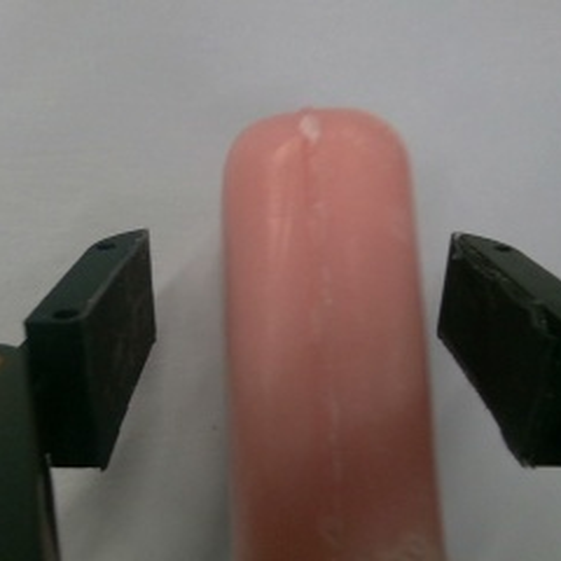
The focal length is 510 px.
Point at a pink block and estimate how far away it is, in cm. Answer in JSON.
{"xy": [333, 461], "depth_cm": 6.8}
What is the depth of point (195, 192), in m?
0.128
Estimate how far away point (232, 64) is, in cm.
13.4
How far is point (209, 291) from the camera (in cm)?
12.4
